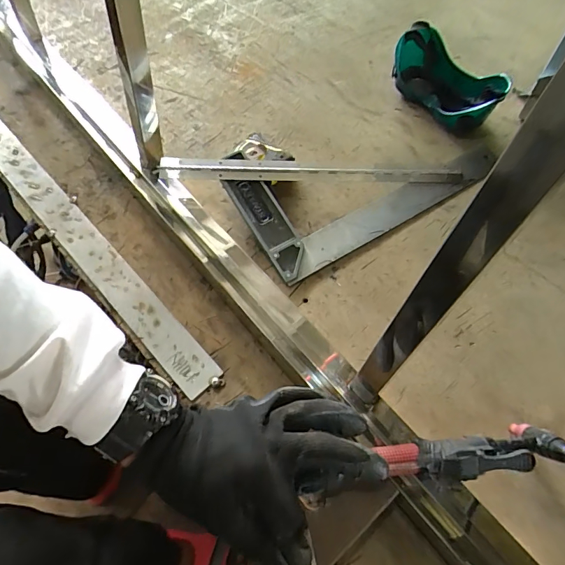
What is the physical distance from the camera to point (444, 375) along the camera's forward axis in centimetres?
44.3

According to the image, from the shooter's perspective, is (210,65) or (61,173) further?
(210,65)

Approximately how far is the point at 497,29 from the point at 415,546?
824mm

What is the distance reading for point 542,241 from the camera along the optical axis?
0.53 metres

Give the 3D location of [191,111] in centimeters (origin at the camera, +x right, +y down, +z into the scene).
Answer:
(-14.1, -26.6, 64.3)

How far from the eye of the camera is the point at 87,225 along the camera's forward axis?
0.55 metres

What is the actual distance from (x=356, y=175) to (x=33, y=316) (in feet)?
1.39

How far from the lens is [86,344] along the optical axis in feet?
0.91

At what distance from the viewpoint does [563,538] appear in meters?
0.37

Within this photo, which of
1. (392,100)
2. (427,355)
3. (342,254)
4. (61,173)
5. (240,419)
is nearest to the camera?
(240,419)

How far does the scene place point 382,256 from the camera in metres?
0.51

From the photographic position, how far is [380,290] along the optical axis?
1.609ft

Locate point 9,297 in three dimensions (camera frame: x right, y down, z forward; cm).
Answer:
(-16.8, 0.9, 25.3)

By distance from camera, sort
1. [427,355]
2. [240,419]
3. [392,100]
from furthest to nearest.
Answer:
[392,100] > [427,355] > [240,419]

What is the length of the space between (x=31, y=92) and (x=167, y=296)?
449 millimetres

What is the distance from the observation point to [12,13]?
0.67m

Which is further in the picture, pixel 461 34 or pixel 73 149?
pixel 461 34

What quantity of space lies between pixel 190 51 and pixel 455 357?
0.65 meters

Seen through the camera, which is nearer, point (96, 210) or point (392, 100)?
point (96, 210)

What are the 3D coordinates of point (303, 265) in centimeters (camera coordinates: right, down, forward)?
(2.5, -2.1, 50.0)

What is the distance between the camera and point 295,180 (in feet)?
1.79

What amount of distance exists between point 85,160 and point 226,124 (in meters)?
0.21

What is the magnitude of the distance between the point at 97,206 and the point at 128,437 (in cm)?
37.7
